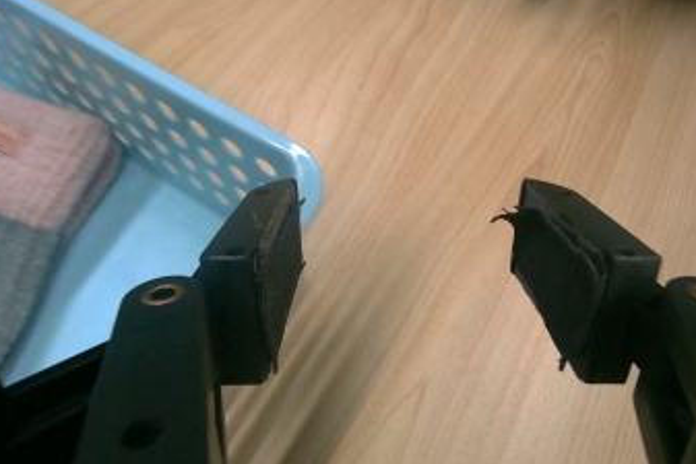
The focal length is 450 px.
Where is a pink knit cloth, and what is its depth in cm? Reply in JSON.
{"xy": [38, 186], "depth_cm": 18.6}
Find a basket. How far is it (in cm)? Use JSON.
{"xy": [203, 153], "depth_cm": 17.4}
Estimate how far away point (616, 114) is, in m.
0.28
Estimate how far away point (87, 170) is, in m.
0.20
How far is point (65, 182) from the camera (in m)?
0.19
